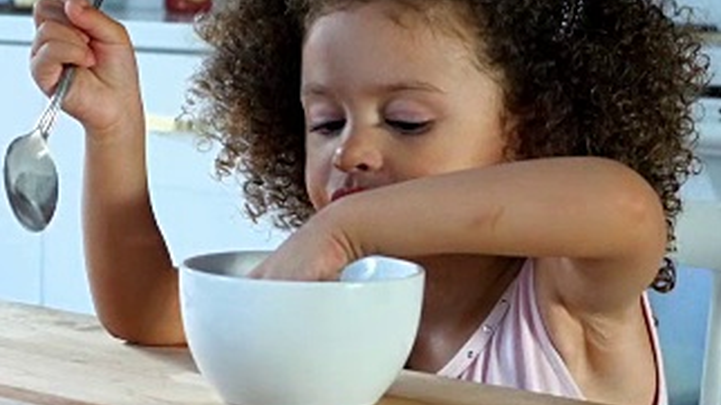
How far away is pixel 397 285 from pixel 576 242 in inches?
6.8

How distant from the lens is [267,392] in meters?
1.06

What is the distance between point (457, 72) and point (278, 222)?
284 mm

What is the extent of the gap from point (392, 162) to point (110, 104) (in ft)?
0.61

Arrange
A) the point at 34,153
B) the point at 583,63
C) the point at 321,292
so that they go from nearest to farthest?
1. the point at 321,292
2. the point at 34,153
3. the point at 583,63

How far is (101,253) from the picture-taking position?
1408 millimetres

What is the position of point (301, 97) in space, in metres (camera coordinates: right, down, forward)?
(-0.04, -0.08, 1.57)

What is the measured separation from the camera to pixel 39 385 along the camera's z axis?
1.12 metres

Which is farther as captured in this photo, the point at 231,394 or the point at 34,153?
the point at 34,153

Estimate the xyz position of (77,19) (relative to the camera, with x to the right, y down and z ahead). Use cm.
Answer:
(-17, -11, 131)

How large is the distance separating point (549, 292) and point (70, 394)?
39 centimetres

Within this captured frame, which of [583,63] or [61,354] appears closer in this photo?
[61,354]

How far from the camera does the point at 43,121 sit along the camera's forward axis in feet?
4.11

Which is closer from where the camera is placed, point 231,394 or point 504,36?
point 231,394

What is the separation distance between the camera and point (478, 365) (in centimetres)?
142

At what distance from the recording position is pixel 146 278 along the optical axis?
4.46 ft

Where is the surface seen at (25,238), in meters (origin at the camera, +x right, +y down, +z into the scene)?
(-0.48, 0.05, 3.10)

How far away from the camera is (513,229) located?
1.19 m

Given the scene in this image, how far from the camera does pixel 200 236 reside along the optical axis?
2859mm

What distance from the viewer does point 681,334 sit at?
2384mm

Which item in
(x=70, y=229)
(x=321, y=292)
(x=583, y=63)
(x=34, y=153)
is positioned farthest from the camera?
(x=70, y=229)

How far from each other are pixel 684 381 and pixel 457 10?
0.96 meters

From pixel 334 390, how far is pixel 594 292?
12.4 inches
